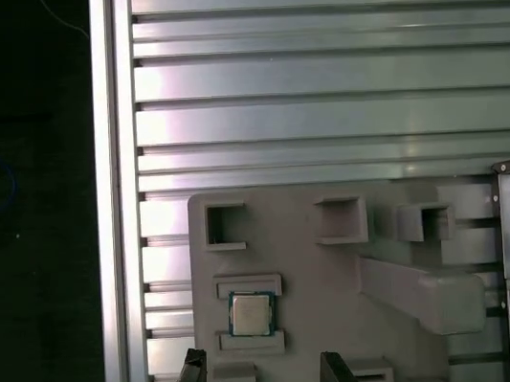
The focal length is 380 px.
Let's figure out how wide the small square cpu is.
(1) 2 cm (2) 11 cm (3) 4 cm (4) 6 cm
(3) 4 cm

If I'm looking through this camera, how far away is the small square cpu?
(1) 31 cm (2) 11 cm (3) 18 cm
(1) 31 cm

